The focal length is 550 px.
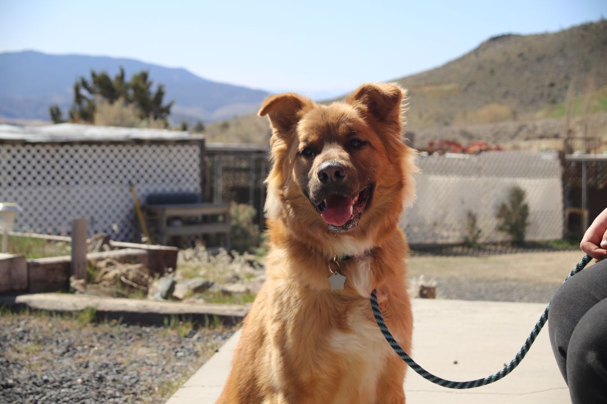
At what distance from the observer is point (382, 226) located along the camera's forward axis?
282 centimetres

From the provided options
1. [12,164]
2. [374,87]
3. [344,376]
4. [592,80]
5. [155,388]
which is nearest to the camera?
[344,376]

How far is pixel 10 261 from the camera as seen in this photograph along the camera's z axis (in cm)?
594

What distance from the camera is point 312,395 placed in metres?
2.35

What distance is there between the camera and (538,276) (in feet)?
33.0

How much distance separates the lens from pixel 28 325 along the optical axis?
203 inches

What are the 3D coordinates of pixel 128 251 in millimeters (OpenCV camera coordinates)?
(-2372, 669, 7488)

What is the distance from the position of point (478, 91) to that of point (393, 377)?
5762cm

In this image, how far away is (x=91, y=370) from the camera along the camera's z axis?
13.9 ft

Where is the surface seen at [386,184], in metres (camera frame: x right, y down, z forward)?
(0.44, -0.09, 2.92)

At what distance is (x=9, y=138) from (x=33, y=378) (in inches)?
371

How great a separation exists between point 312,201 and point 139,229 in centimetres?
1072

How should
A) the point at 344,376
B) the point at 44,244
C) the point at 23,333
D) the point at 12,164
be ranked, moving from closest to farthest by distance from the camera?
the point at 344,376 < the point at 23,333 < the point at 44,244 < the point at 12,164

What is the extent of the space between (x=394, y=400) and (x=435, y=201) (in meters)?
11.9

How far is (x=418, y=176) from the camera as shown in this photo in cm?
1411

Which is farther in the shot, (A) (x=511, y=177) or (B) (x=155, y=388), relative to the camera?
(A) (x=511, y=177)

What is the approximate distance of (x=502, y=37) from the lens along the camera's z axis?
67000 millimetres

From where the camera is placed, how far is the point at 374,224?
2809 mm

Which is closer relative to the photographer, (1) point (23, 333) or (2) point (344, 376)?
(2) point (344, 376)

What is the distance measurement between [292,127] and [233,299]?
3674 millimetres

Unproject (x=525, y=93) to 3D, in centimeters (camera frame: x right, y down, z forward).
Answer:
(2150, -1047, 5328)

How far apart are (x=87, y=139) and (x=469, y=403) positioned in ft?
37.3

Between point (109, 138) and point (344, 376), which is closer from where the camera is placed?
point (344, 376)
